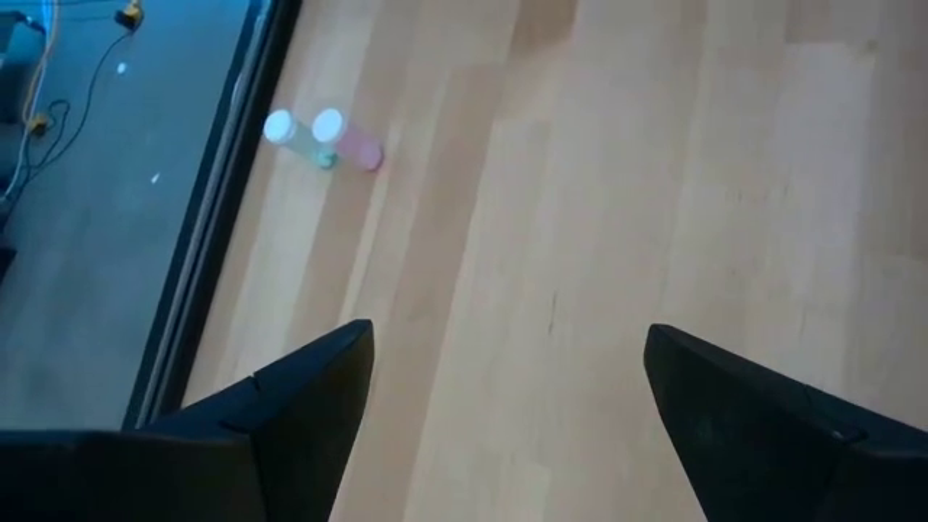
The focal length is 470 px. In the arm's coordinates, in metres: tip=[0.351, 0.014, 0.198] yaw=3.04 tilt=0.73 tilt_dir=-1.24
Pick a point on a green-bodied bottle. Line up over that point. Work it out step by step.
Green-bodied bottle: pixel (290, 134)
Spot straight below the gripper: (601, 389)
Offset right in the picture ≈ -0.213 m
Offset up in the picture ≈ 0.193 m
Picture right, in the arm's axes = (cos(yaw), sin(yaw)) = (cos(3.04), sin(3.04)) = (-0.995, 0.101)
Picture up, in the arm's axes = (-sin(yaw), cos(yaw)) = (-0.101, -0.995)
Move = offset right × picture right + offset up × picture up = -0.213 × (-0.995, 0.101) + 0.193 × (-0.101, -0.995) = (0.192, -0.214) m
Goal = tip + move = (0.351, 0.014) + (0.192, -0.214) = (0.543, -0.200) m
Distance to move = √(0.192² + (-0.214)²) = 0.288 m
Lined up before moving (within 0.02 m)? 0.288 ≥ 0.02, so no
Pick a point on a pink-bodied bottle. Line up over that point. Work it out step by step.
Pink-bodied bottle: pixel (348, 142)
Spot straight below the gripper: (601, 389)
Offset right in the picture ≈ -0.166 m
Offset up in the picture ≈ 0.182 m
Picture right, in the arm's axes = (cos(yaw), sin(yaw)) = (cos(3.04), sin(3.04)) = (-0.995, 0.101)
Picture up, in the arm's axes = (-sin(yaw), cos(yaw)) = (-0.101, -0.995)
Move = offset right × picture right + offset up × picture up = -0.166 × (-0.995, 0.101) + 0.182 × (-0.101, -0.995) = (0.147, -0.198) m
Goal = tip + move = (0.351, 0.014) + (0.147, -0.198) = (0.498, -0.184) m
Distance to move = √(0.147² + (-0.198)²) = 0.247 m
Lined up before moving (within 0.02 m)? 0.247 ≥ 0.02, so no
